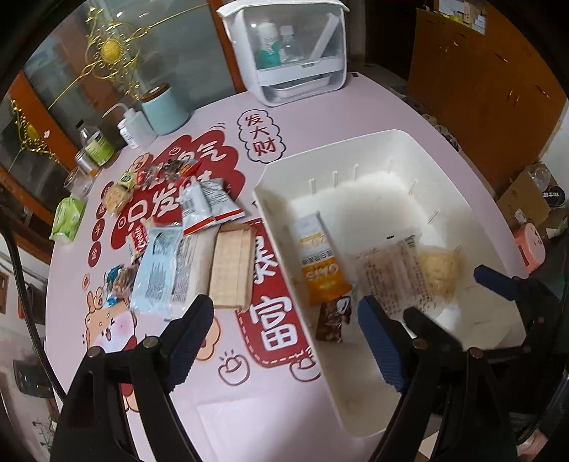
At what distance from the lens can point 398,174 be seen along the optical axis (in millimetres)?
320

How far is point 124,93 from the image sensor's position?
0.416 metres

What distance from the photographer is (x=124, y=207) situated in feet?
1.309

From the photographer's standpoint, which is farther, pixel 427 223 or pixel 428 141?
pixel 428 141

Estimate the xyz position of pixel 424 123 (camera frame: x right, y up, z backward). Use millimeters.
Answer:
(343, 285, -393)

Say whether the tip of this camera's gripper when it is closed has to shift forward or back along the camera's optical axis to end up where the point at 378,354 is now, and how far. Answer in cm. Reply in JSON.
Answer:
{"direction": "back", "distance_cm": 4.8}

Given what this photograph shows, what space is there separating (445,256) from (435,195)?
89 millimetres

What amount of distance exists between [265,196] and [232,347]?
0.208 meters

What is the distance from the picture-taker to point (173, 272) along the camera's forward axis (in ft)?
0.923

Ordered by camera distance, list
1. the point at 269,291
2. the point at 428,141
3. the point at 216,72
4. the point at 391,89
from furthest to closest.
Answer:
the point at 391,89 → the point at 216,72 → the point at 428,141 → the point at 269,291

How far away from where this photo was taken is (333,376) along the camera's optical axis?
221 mm

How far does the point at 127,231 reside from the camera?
37.0 centimetres

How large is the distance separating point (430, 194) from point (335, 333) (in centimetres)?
23.6

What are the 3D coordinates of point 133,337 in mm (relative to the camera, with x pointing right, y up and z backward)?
(-247, -158, -273)

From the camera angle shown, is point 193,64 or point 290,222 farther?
point 193,64

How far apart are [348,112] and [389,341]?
1.653 ft

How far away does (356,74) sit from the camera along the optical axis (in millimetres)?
534

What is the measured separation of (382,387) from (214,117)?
662 millimetres

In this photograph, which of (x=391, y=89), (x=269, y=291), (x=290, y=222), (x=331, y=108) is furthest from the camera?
(x=391, y=89)

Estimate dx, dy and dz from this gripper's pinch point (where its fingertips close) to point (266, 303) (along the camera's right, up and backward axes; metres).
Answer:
(-0.021, -0.046, -0.146)

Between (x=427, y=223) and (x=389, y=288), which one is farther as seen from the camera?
(x=427, y=223)

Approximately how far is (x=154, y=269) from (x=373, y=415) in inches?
14.29

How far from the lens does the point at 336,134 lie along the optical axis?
39.9 cm

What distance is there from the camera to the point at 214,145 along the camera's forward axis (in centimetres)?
43.7

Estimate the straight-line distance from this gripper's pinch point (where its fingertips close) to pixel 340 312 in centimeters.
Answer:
13.4

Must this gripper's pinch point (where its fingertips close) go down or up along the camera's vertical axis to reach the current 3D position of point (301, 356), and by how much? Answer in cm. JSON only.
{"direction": "down", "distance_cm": 10.7}

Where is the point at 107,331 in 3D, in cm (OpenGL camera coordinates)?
(-32.3, -16.6, -28.0)
